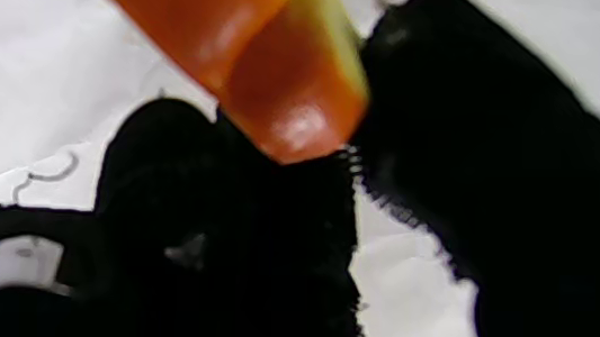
Q1. depth of pixel (53, 102)
A1. The depth of pixel (53, 102) is 65.2 cm.

Q2. How far is pixel (15, 85) located from pixel (53, 102)?
A2. The straight-line distance between pixel (15, 85) and pixel (53, 102) is 4.7 cm.

Q3. Tell me how far into the scene pixel (374, 304) sits, measured from the camera.
A3. Looking through the camera, pixel (374, 304) is about 71.7 cm away.

Q4. For pixel (15, 85) and pixel (345, 115), which is farther from the camera?
A4. As for pixel (15, 85) and pixel (345, 115), the farther away is pixel (15, 85).

Q5. Now determine: pixel (427, 326) or pixel (490, 47), which is farther from the camera?
A5. In terms of distance to the camera, between pixel (427, 326) and pixel (490, 47) the larger belongs to pixel (427, 326).

Q6. What's the z-distance of pixel (17, 184) from the camera?
A6. The estimated depth of pixel (17, 184) from the camera is 64.9 cm.

